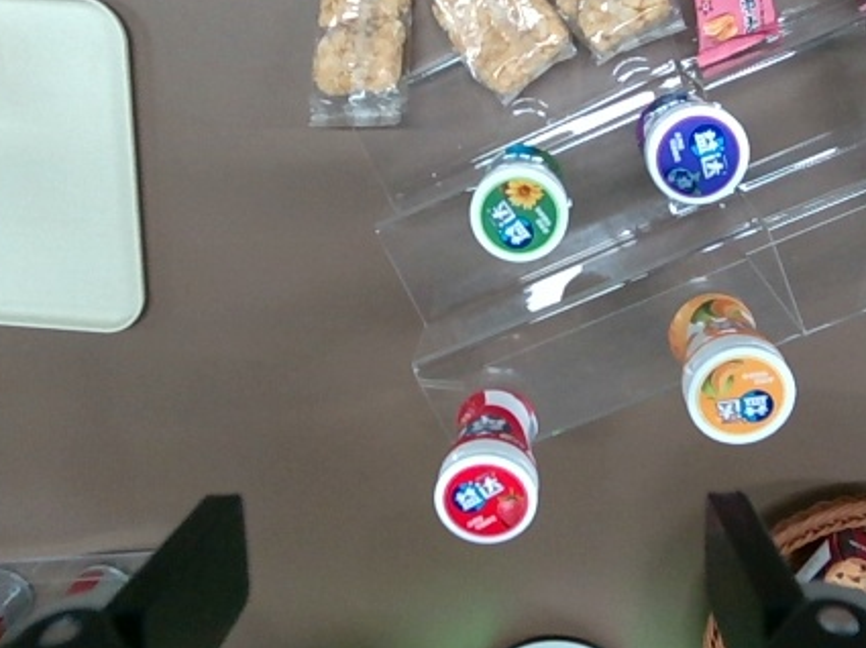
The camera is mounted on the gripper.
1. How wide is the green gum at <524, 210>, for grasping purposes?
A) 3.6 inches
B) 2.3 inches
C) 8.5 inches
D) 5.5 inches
B) 2.3 inches
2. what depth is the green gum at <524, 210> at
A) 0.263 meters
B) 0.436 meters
B) 0.436 meters
